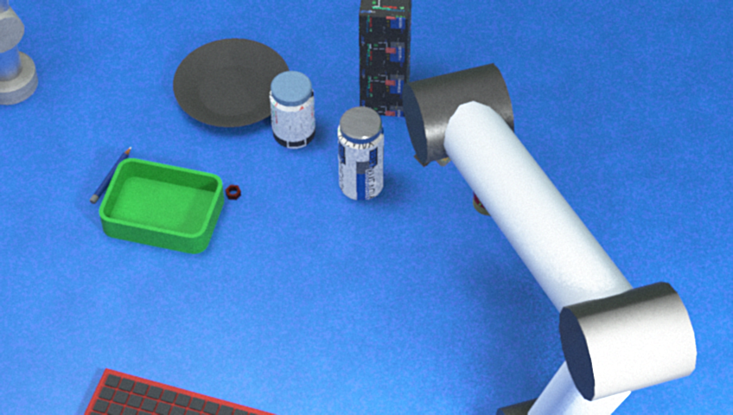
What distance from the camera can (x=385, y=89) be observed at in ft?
7.602

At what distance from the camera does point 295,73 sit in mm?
2272

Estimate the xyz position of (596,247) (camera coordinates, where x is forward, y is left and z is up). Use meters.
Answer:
(1.613, -0.226, -0.039)

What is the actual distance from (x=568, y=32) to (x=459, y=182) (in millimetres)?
333

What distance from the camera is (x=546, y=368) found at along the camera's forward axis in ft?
6.918

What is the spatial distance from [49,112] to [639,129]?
2.777 feet

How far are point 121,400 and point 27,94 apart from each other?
0.544 metres

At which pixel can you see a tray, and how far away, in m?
[162, 206], 2.264 m

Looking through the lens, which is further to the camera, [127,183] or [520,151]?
[127,183]

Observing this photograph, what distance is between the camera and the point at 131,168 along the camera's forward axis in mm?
2279

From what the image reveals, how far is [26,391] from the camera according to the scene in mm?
2091

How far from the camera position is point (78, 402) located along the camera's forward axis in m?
2.081

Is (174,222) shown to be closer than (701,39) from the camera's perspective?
Yes

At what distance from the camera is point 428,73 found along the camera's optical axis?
7.913 ft

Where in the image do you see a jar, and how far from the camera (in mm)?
[360,153], 2183 mm

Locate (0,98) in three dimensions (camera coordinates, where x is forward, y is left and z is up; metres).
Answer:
(2.364, 0.526, 0.156)

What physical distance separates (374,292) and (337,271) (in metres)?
0.061

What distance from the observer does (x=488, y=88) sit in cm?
179.2

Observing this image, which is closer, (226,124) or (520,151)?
(520,151)
